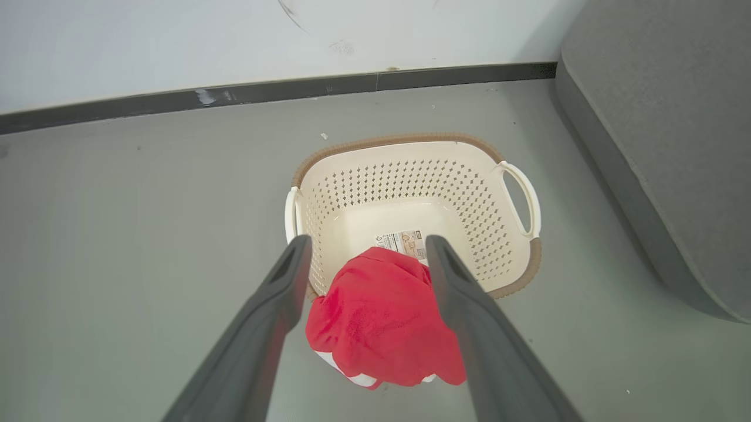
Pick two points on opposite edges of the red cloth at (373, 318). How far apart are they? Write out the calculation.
Physical span ≈ 13.1 cm
Edges: (349, 260), (401, 385)
Span in pixels = √((401 - 349)² + (385 - 260)²) = 135 px
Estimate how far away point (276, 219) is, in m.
0.491
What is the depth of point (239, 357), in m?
0.060
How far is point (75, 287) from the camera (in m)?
0.420
